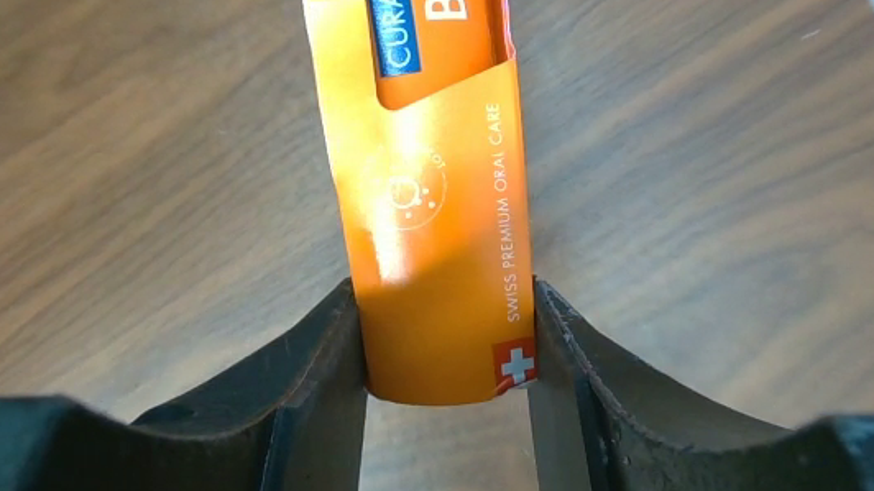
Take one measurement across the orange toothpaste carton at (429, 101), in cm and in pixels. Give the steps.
Physical span ≈ 3.8 cm
Edges: (323, 111), (518, 94)
Span in the image = √((518 - 323)² + (111 - 94)²) = 196 px
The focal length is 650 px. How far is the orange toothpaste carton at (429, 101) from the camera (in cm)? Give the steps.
Depth = focal length · physical span / span in the image = 650 · 3.8 / 196 = 12.6 cm
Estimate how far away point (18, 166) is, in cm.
23.3
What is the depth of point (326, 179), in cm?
22.8
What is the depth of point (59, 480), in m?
0.04
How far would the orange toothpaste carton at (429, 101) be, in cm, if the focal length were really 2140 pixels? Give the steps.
Depth = focal length · physical span / span in the image = 2140 · 3.8 / 196 = 41.5 cm
